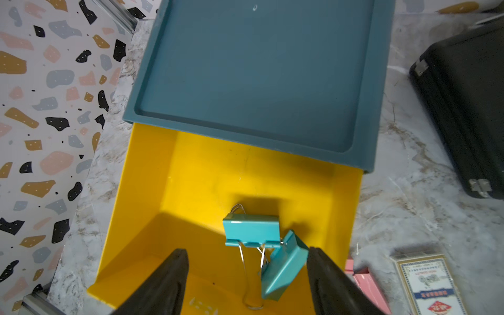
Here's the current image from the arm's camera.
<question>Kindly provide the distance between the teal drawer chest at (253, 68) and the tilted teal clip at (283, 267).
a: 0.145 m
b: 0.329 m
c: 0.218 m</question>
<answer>a</answer>
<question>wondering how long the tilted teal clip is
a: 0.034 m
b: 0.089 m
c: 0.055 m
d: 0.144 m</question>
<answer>c</answer>
